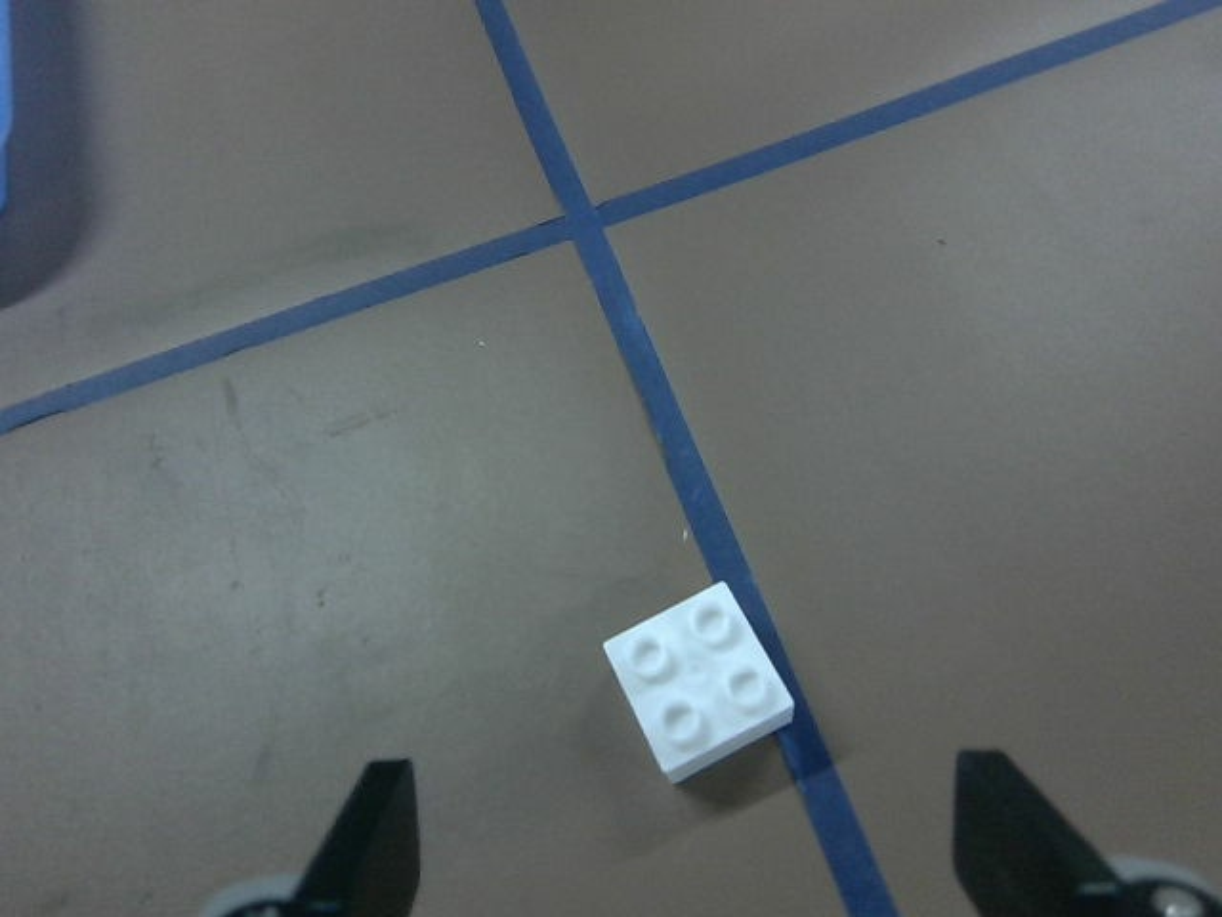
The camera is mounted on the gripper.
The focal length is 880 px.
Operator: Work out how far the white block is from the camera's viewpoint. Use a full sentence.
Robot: Looking through the camera, the white block is about 19.1 centimeters away.
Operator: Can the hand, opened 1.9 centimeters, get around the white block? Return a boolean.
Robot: False
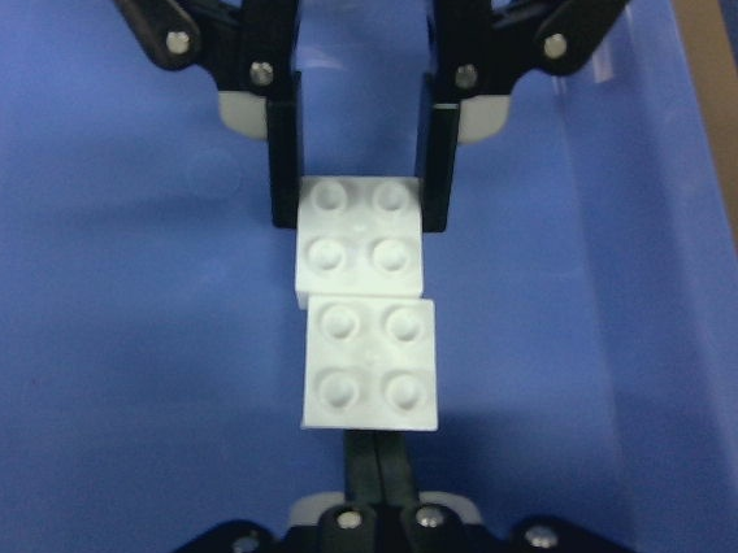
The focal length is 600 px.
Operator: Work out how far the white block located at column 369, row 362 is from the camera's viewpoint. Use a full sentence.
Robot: Looking through the camera, the white block located at column 369, row 362 is about 14.3 centimeters away.
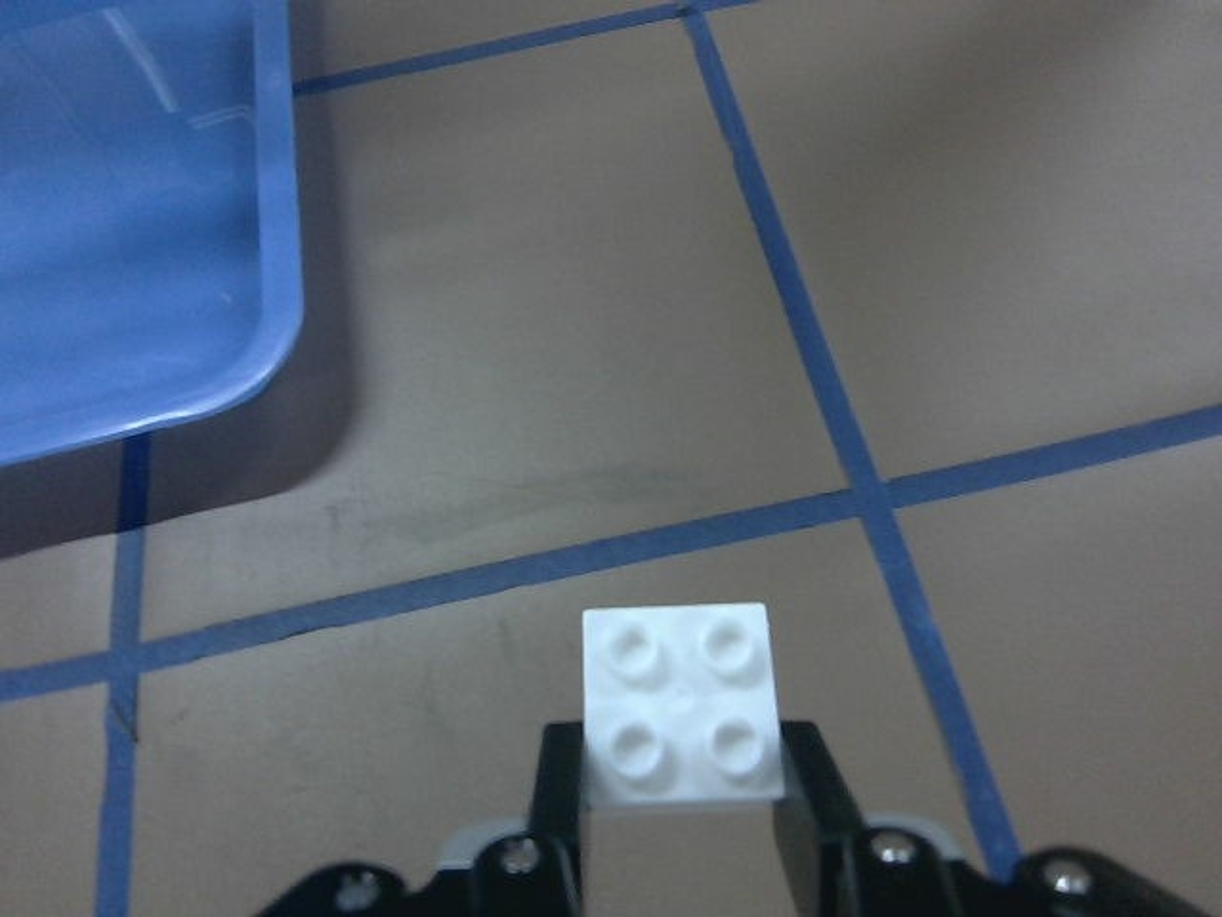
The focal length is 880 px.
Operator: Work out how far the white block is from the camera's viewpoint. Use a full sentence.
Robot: Looking through the camera, the white block is about 14.4 centimeters away.
